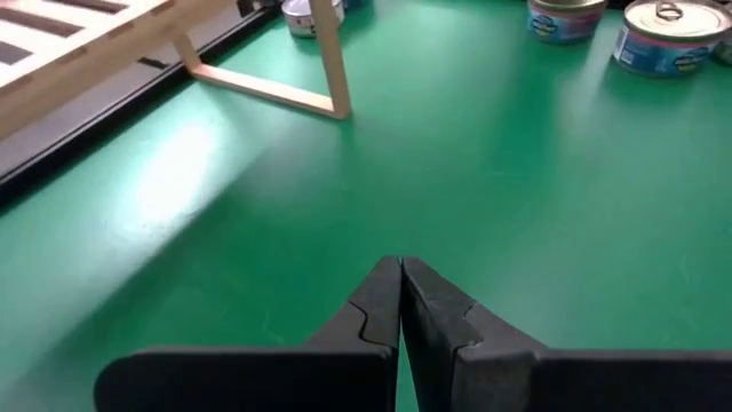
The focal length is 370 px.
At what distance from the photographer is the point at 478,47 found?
17.66 inches

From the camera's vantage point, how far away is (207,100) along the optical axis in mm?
455

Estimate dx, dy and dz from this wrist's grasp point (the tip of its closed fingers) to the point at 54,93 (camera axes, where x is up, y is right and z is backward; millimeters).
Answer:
(75, -161, -66)

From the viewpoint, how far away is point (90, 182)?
382 millimetres

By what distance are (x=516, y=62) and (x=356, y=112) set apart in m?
0.193

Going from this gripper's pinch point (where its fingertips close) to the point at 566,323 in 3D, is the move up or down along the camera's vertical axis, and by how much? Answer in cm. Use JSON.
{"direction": "down", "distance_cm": 5.1}

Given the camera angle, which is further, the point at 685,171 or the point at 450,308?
the point at 685,171

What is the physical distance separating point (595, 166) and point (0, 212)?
0.563 meters

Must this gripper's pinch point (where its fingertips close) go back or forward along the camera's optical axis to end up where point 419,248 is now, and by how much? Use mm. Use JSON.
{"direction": "forward", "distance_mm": 166}

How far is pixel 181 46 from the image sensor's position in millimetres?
478

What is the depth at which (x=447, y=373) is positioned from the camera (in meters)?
0.063

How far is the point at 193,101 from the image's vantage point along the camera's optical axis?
1.501 feet

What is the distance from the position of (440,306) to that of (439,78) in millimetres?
387

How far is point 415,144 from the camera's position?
1.148 feet

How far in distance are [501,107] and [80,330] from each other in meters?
0.407

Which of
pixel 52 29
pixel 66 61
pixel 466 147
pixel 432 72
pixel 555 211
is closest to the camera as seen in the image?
pixel 66 61

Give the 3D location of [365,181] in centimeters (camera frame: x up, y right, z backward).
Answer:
(2.5, -0.3, -32.8)

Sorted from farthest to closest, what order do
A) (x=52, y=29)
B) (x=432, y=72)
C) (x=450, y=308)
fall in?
(x=432, y=72) → (x=52, y=29) → (x=450, y=308)

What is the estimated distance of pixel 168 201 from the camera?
34.6 centimetres

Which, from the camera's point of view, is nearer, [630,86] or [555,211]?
[555,211]

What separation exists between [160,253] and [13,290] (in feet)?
0.407

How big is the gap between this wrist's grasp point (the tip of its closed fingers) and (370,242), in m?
0.176

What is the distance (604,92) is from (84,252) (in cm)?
50.8

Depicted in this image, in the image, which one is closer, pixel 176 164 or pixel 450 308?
pixel 450 308

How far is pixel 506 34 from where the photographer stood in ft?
1.510

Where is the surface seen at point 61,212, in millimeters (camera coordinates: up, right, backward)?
(-3, -300, -357)

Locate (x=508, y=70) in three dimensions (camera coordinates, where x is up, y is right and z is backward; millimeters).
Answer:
(155, 155, -410)
